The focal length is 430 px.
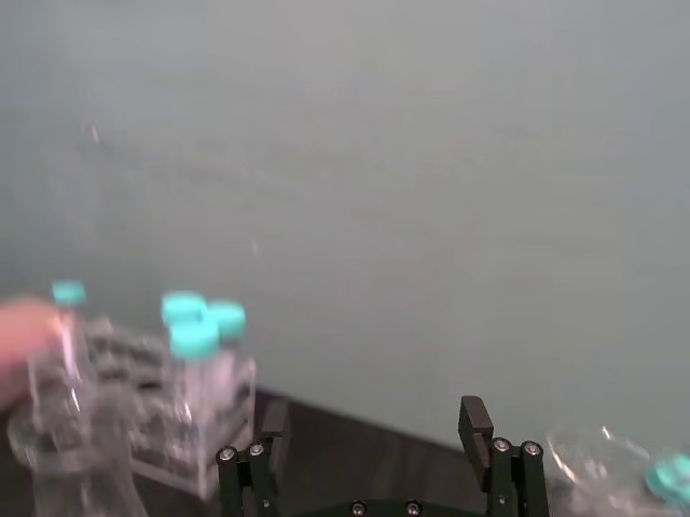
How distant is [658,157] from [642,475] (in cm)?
43.3

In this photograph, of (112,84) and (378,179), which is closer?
(378,179)

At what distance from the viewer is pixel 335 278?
0.703 metres

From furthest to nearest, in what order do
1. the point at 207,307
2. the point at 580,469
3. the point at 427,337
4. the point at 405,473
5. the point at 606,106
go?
the point at 427,337, the point at 606,106, the point at 405,473, the point at 207,307, the point at 580,469

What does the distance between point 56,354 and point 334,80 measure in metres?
0.489

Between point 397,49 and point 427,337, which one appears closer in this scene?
point 397,49

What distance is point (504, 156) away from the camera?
58.4cm

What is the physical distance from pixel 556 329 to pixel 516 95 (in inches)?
13.45

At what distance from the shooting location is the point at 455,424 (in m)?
0.719

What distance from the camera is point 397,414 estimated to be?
2.442 ft

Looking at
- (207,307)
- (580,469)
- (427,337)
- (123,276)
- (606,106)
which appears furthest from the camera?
(123,276)

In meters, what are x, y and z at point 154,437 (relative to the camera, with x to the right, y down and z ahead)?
(-0.147, 0.139, 0.327)

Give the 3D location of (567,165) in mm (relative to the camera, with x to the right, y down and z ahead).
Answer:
(300, -126, 566)

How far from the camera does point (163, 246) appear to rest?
780 millimetres

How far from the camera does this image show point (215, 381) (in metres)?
0.321

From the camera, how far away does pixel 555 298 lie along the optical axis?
619mm

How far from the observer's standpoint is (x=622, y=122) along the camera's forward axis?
1.755 ft

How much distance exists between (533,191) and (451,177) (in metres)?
0.113

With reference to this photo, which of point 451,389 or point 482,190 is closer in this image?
point 482,190

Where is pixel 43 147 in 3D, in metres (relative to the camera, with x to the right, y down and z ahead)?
(-0.567, -0.212, 0.793)

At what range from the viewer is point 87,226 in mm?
817

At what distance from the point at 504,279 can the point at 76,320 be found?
540mm

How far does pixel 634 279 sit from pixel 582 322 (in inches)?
3.57
